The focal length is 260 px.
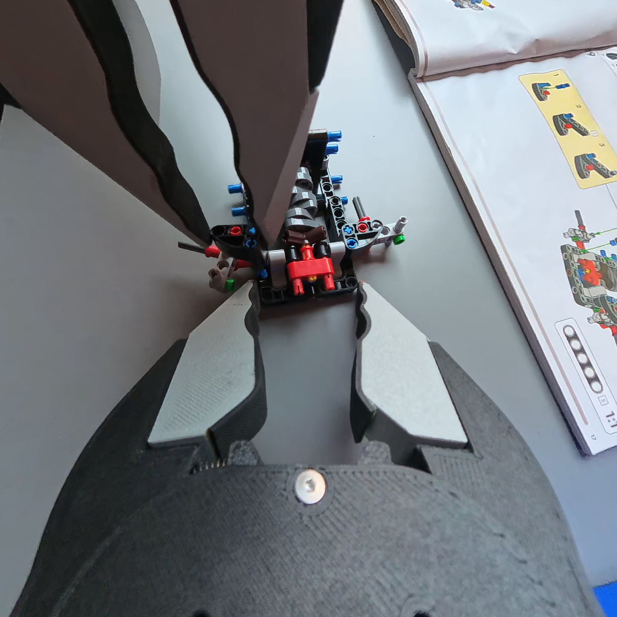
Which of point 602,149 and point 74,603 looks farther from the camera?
point 602,149

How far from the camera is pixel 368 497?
0.158 ft

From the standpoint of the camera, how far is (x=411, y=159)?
0.592 feet

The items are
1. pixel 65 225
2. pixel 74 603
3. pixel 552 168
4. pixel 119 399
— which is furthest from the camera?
pixel 552 168

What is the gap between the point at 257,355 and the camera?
8.7cm

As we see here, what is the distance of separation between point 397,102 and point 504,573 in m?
0.249

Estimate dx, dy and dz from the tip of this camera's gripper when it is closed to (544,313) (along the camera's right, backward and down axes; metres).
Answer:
(0.142, -0.002, 0.017)

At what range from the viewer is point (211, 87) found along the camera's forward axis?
0.198 feet

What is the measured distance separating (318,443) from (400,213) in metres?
0.148

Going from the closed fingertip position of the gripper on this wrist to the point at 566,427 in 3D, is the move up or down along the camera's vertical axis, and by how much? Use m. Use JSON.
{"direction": "down", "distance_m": 0.081}

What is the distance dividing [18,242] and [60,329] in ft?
0.202

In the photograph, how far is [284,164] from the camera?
78 millimetres

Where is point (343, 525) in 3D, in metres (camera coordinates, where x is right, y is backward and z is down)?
(0.006, -0.045, 0.038)

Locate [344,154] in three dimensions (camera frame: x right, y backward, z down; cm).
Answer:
(2.5, -17.8, -10.6)

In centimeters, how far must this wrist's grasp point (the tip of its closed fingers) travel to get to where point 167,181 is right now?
8.7

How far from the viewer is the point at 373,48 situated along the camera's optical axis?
0.202 meters

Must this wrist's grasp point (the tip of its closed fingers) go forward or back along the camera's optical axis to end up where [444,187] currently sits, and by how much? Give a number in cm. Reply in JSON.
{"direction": "forward", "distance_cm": 2.4}

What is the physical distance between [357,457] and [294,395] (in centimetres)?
4.5

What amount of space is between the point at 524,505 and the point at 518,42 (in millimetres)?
297

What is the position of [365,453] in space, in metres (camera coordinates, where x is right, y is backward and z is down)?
(0.013, -0.058, 0.033)

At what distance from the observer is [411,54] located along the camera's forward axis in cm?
20.3

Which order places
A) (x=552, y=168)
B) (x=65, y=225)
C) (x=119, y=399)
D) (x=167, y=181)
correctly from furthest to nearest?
(x=552, y=168) > (x=65, y=225) > (x=119, y=399) > (x=167, y=181)

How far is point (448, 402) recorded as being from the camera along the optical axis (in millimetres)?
71

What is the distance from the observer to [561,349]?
15.1 cm

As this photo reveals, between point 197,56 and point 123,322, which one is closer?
point 197,56

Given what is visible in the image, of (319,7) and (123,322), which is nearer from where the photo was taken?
(319,7)

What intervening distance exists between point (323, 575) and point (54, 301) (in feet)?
0.605
